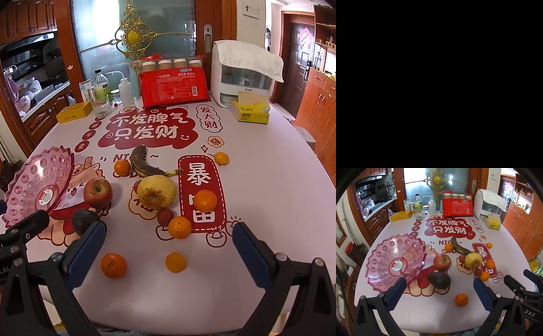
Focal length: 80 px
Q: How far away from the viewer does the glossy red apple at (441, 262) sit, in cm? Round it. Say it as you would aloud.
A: Twenty-seven centimetres
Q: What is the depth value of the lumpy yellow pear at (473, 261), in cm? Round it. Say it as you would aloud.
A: Twenty-seven centimetres
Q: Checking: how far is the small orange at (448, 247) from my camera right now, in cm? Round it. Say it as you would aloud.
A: Thirty-four centimetres
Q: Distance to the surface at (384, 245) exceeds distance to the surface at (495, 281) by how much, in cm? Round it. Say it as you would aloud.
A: Five centimetres
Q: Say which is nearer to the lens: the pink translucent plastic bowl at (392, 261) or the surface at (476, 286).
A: The surface at (476, 286)
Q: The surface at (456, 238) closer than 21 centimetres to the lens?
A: No
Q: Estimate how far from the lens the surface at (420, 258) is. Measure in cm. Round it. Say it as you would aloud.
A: Twenty-eight centimetres
